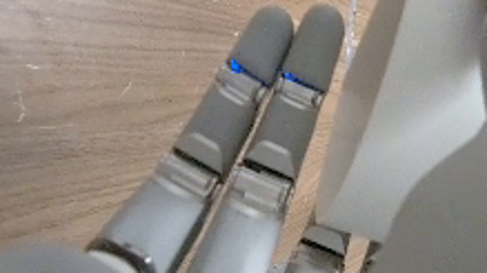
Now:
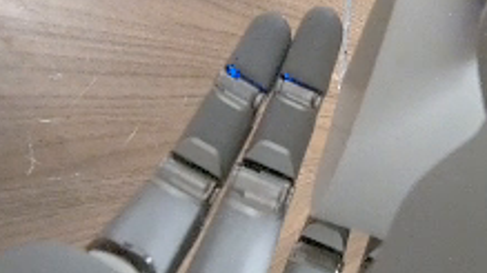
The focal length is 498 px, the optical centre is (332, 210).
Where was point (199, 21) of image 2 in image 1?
out of view
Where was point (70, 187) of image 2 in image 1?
[63, 138]
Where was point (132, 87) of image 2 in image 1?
[126, 37]
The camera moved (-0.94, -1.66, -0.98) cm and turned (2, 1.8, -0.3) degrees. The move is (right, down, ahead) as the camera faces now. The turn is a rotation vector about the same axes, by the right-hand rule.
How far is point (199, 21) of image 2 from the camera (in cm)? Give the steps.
Same point in image 1: out of view, so can't triangulate
Depth ≈ 37.1 cm
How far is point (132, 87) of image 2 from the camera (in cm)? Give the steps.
Same point in image 1: (126, 37)
Lens distortion: small, but non-square pixels can throw off triangulation
Depth ≈ 32.2 cm
